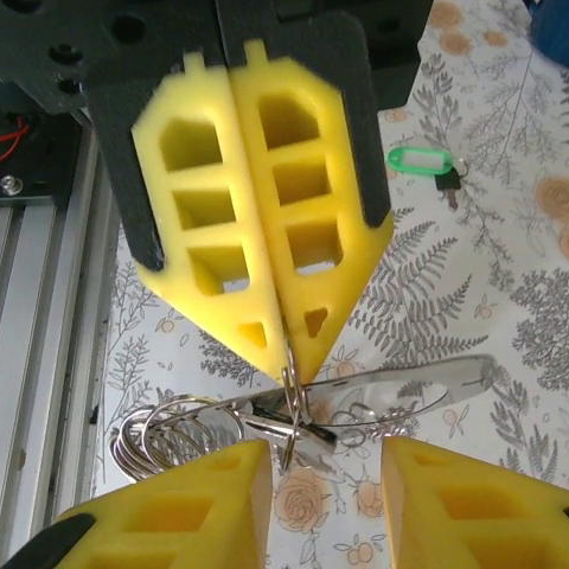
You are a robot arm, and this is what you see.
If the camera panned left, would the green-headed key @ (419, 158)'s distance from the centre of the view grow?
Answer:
yes
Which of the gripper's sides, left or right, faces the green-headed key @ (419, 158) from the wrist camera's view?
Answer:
right
